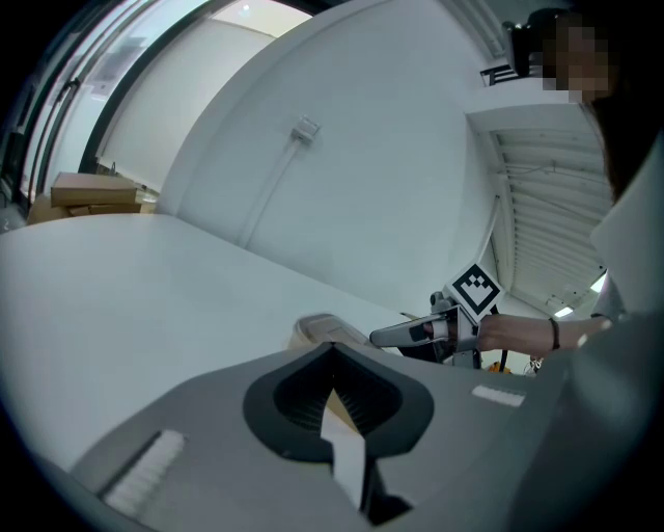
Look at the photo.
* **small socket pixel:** <303, 130>
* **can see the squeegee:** No.
